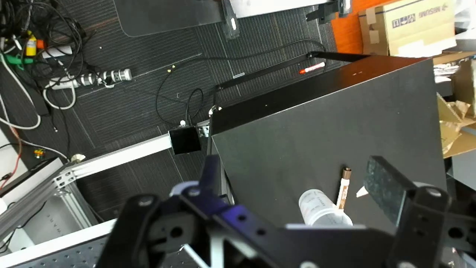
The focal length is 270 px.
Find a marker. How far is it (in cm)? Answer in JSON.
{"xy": [321, 64], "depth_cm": 126.9}
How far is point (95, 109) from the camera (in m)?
1.257
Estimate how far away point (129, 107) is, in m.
1.268
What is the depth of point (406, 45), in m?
1.094
